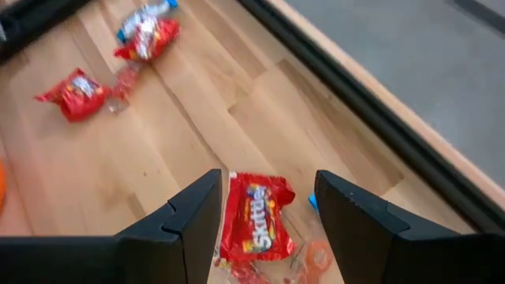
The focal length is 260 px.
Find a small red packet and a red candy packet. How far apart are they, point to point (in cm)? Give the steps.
Small red packet: at (256, 240), depth ~ 21.6 cm
Red candy packet: at (158, 31), depth ~ 30.7 cm
Gap in the image plane ~ 24.4 cm
Depth gap = 30.7 - 21.6 = 9.1 cm
Straight-line distance = sqrt(gap in the image plane**2 + depth gap**2) = sqrt(24.4**2 + 9.1**2) = 26.0 cm
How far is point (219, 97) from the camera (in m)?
0.29
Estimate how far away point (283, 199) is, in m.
0.22
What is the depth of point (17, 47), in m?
0.37
